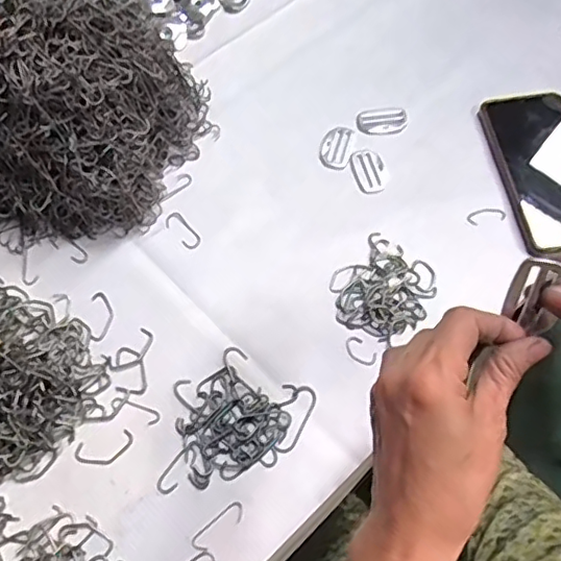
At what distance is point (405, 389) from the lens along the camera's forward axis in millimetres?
277

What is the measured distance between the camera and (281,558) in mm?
409

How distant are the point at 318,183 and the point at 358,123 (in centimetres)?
8.1

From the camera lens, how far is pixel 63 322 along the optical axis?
491 millimetres

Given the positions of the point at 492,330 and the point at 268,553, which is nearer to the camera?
the point at 492,330

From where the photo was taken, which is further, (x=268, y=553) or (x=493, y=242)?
(x=493, y=242)

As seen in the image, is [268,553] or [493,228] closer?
[268,553]

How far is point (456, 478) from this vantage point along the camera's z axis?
0.875 ft

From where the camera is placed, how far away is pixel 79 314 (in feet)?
1.626

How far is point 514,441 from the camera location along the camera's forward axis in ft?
3.943

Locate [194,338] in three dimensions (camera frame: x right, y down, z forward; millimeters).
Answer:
(-70, 47, 482)

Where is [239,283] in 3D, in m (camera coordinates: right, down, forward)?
(-0.035, 0.002, 0.505)

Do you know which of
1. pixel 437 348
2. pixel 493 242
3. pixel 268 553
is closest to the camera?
pixel 437 348

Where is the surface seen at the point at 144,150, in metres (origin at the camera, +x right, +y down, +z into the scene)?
(-0.117, -0.111, 0.509)

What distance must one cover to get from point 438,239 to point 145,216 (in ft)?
0.843

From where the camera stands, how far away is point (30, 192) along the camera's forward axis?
0.498m

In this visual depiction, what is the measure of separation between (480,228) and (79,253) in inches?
13.81

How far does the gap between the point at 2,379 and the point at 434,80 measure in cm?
49.1

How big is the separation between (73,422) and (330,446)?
0.642 ft

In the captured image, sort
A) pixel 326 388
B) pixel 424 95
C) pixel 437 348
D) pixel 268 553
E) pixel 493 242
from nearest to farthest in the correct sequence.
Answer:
1. pixel 437 348
2. pixel 268 553
3. pixel 326 388
4. pixel 493 242
5. pixel 424 95

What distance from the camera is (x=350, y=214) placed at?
525mm

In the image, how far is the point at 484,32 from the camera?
61.6 centimetres

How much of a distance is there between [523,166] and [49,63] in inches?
15.93
